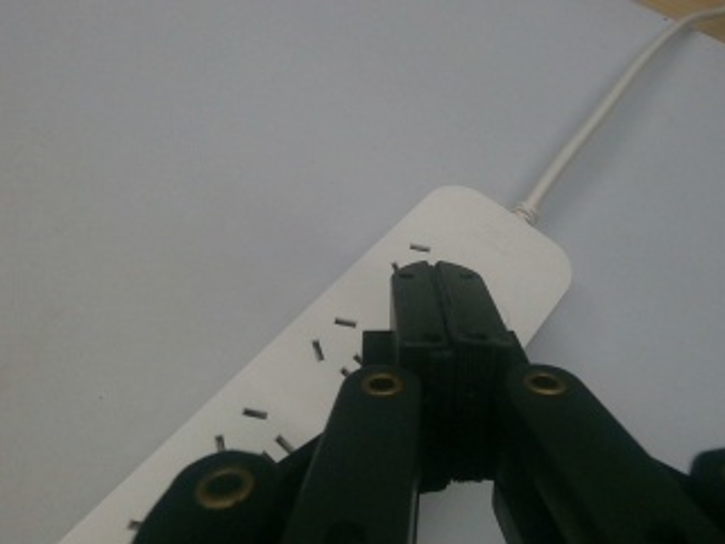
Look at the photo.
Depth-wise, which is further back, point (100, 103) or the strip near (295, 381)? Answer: I think point (100, 103).
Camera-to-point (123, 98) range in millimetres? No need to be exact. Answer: Somewhere near 264 millimeters.
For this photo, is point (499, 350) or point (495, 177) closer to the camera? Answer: Point (499, 350) is closest.
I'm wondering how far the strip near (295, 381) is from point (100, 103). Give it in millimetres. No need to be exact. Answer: Approximately 198 millimeters.
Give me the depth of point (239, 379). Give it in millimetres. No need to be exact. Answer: It's about 162 millimeters away.
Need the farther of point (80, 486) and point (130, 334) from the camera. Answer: Looks like point (130, 334).
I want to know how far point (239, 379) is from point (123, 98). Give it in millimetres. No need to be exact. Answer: Estimated: 185 millimeters.
